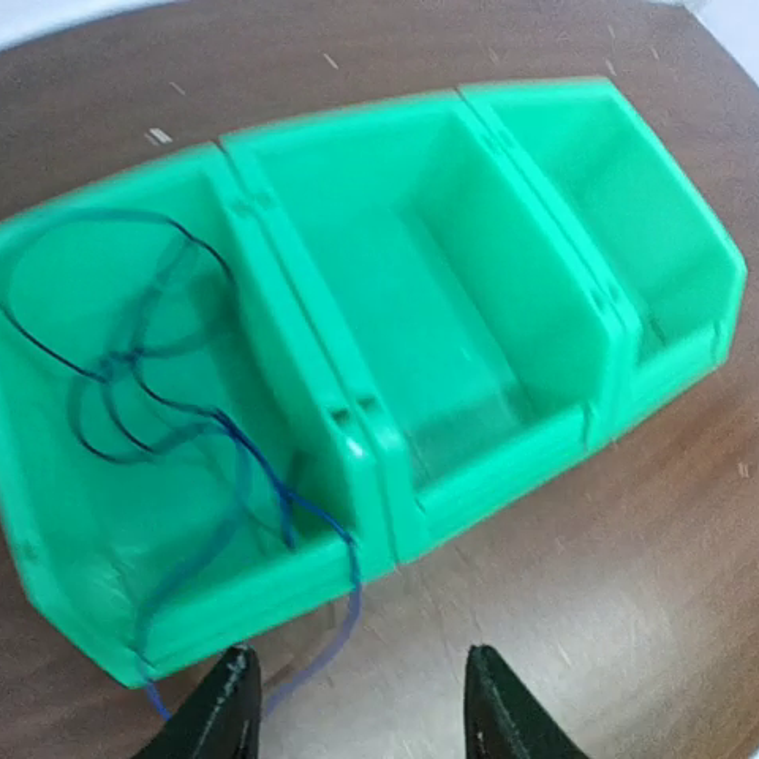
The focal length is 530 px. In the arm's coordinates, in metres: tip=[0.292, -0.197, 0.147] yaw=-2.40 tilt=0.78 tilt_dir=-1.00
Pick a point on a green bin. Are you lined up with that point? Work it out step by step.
Green bin: at (367, 435)
Going straight down, the gripper lands at: (308, 618)
Gap right in the image ≈ 0.012 m
Gap up in the image ≈ 0.065 m
Image right, in the arm's axes = (cos(yaw), sin(yaw)) = (cos(-2.40), sin(-2.40)) = (-0.737, -0.675)
Image up, in the arm's axes = (-sin(yaw), cos(yaw)) = (0.675, -0.737)
Move = gap right · image right + gap up · image up = 0.012 · (-0.737, -0.675) + 0.065 · (0.675, -0.737) = (0.035, -0.056) m
Goal = tip + move = (0.292, -0.197) + (0.035, -0.056) = (0.327, -0.253) m
Length of the move = √(0.035² + (-0.056)²) = 0.066 m
Lined up (within 0.02 m)? 0.066 ≥ 0.02, so no
